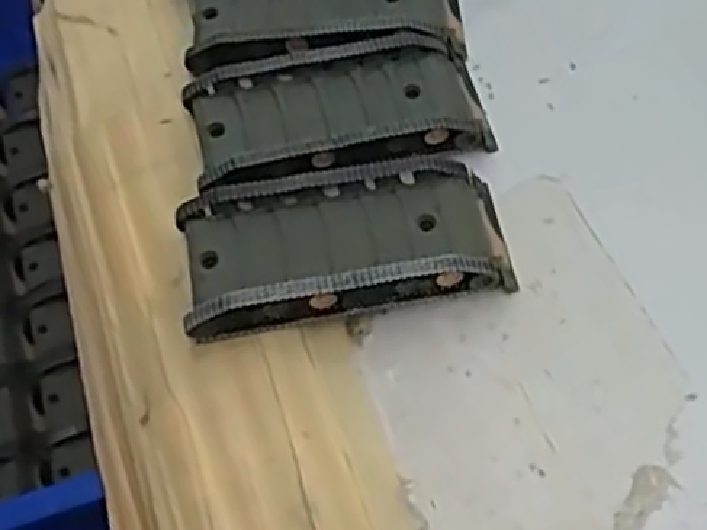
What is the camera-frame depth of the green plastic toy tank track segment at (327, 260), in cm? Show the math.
Opposite edges: (190, 273), (499, 221)
Actual span parallel to the image plane ≈ 9.7 cm
Span in pixels = √((499 − 190)² + (273 − 221)²) = 313 px
Focal length ≈ 970 px
Depth = focal length × actual span / span in pixels = 970 × 9.7 / 313 = 30.1 cm
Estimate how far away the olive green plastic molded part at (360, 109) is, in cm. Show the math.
Opposite edges: (197, 134), (478, 96)
Actual span parallel to the image plane ≈ 9.5 cm
Span in pixels = √((478 − 197)² + (134 − 96)²) = 284 px
Depth = focal length × actual span / span in pixels = 970 × 9.5 / 284 = 32.4 cm
